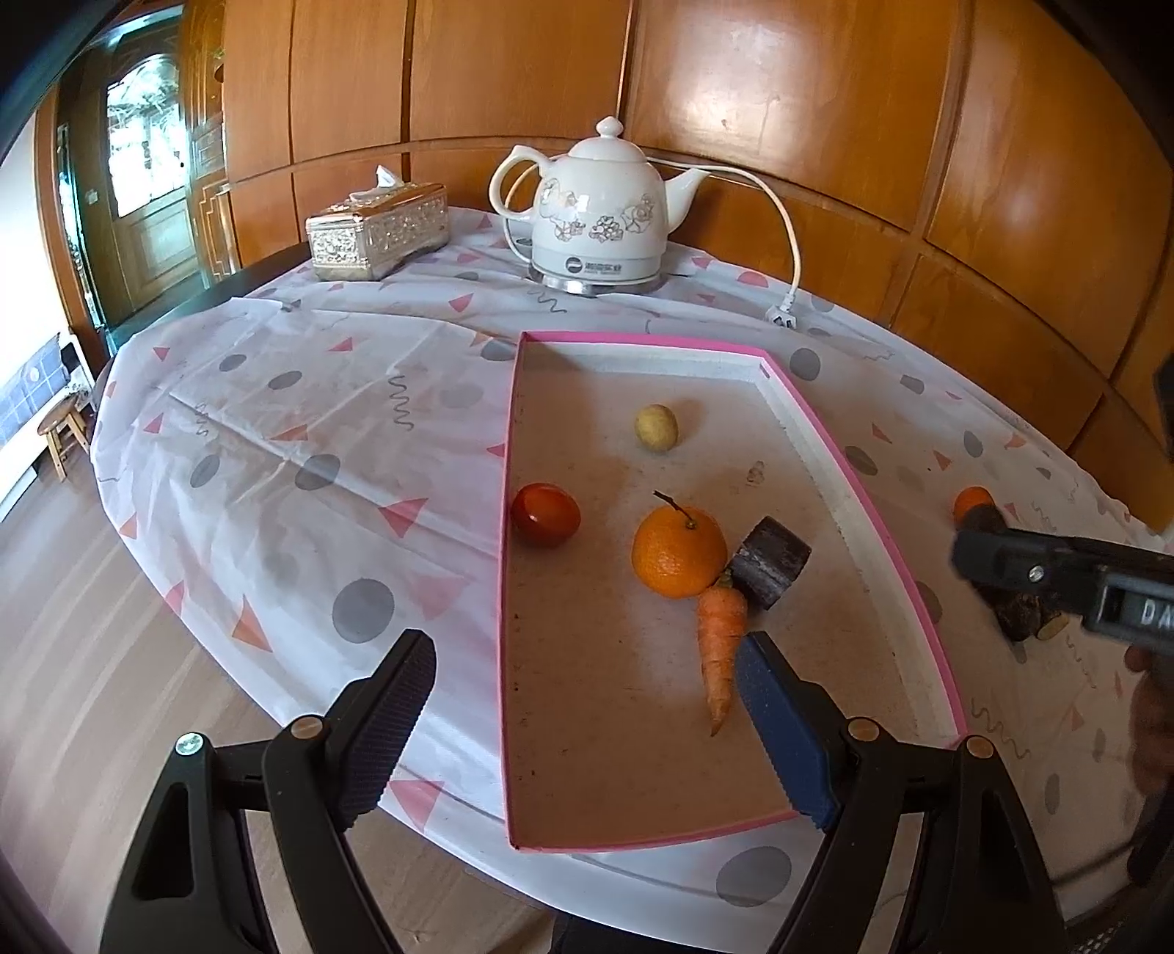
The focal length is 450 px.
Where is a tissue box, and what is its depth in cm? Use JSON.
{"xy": [368, 233], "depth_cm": 40.8}
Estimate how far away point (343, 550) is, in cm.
19.7
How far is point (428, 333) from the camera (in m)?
0.339
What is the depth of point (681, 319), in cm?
37.0
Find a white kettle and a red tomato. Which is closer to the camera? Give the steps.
White kettle: pixel (605, 213), depth: about 36.7 cm
Red tomato: pixel (544, 511), depth: about 19.2 cm
Comparison: 19.2 < 36.7
Answer: red tomato
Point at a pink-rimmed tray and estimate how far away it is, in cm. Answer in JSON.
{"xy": [613, 759], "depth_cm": 14.5}
